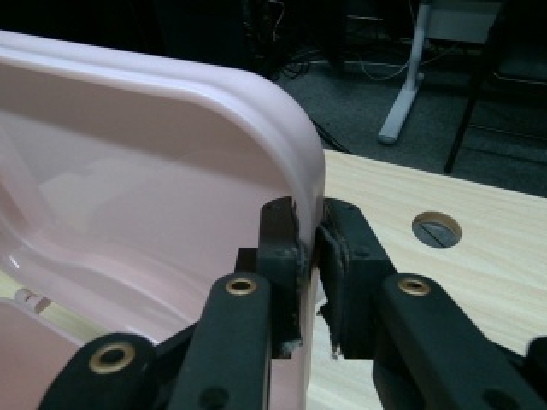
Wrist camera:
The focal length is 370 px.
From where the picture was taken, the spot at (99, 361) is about 5.5 cm away.
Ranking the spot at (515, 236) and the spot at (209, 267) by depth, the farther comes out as the spot at (515, 236).
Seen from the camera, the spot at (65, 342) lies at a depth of 22.3 cm.
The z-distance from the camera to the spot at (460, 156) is 136.4 cm.
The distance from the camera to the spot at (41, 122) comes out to 17.2 cm.
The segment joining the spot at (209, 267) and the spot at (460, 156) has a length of 140.9 cm.
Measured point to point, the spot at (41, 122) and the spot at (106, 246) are 7.3 cm apart.
